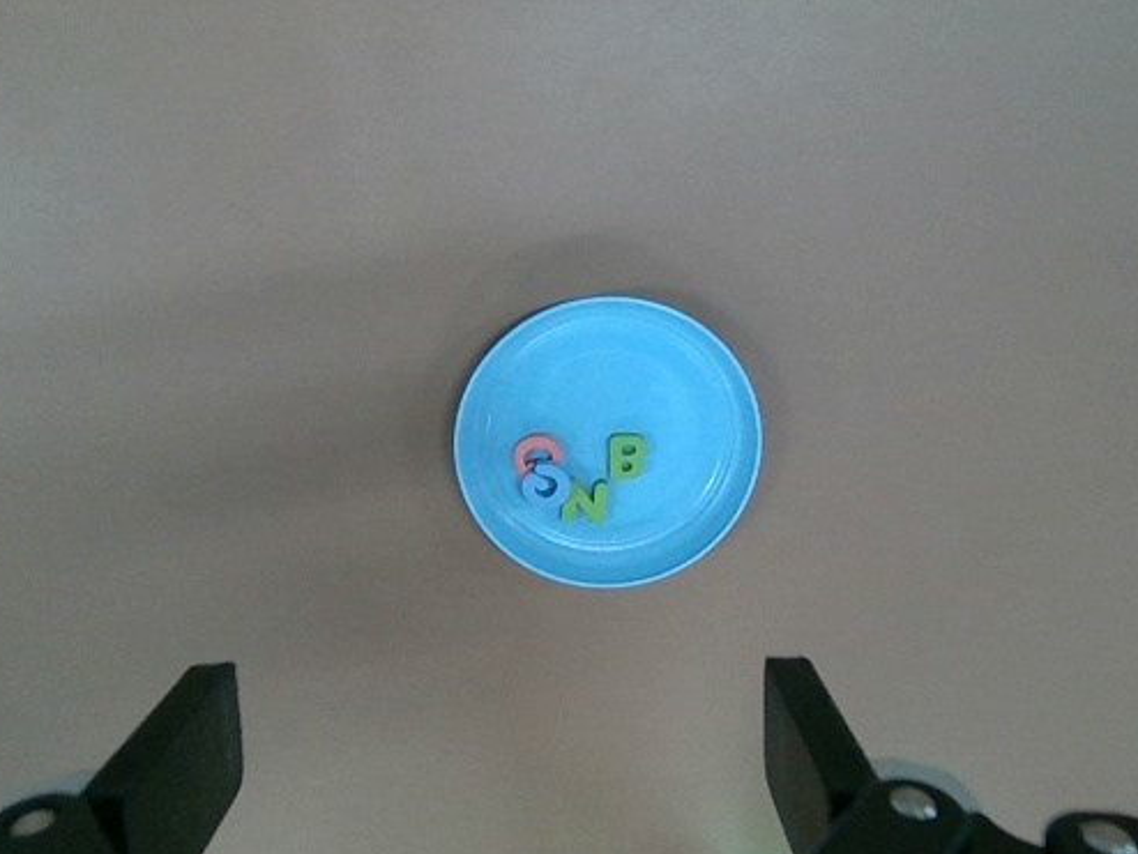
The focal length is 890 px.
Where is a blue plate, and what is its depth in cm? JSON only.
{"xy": [630, 403], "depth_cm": 58.7}
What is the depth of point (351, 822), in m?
0.66
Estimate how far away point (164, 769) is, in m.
0.12
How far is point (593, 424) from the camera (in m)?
0.59
